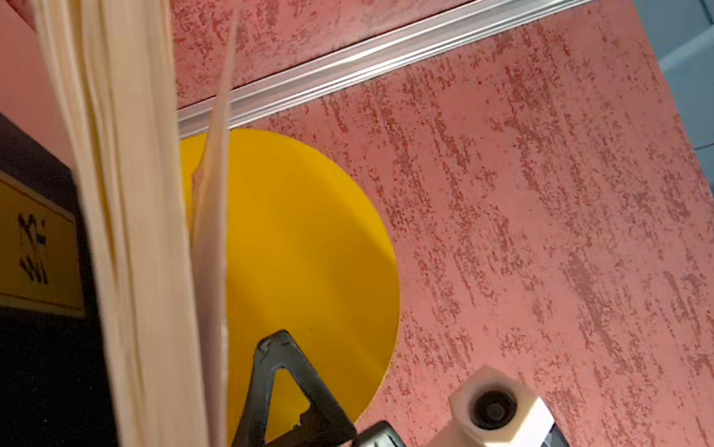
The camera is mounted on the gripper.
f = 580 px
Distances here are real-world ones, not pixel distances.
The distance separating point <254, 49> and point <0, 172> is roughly 506 mm.
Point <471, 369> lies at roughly 720 mm from the camera.
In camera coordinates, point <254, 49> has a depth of 600 mm.
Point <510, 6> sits 738 mm from the camera.
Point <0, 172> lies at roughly 120 mm from the camera.
